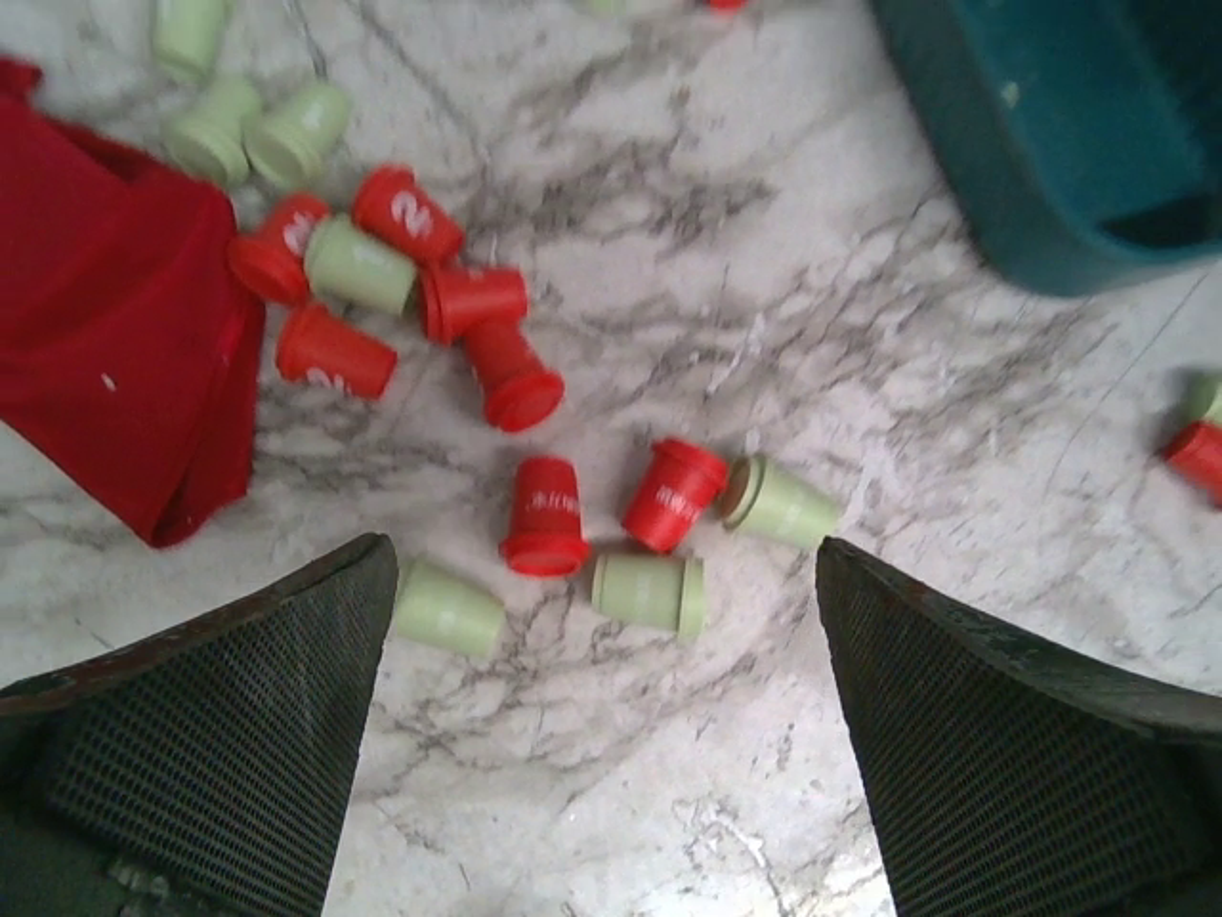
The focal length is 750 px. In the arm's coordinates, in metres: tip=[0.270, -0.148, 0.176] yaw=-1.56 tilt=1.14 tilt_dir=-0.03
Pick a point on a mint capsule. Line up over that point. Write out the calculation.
Mint capsule: at (652, 589)
Where the gripper would land: (557, 607)
Offset right in the image ≈ 0.035 m
Offset up in the image ≈ 0.006 m
Image right, in the arm's axes = (cos(yaw), sin(yaw)) = (cos(-1.56), sin(-1.56)) = (0.011, -1.000)
Image up, in the arm's axes = (-sin(yaw), cos(yaw)) = (1.000, 0.011)
Move = offset right * image right + offset up * image up = 0.035 * (0.011, -1.000) + 0.006 * (1.000, 0.011) = (0.006, -0.035) m
New position = tip + move = (0.270, -0.148) + (0.006, -0.035) = (0.276, -0.183) m
Length of the move = sqrt(0.006^2 + (-0.035)^2) = 0.036 m
Lined up already (within 0.02 m)? 0.036 >= 0.02, so no
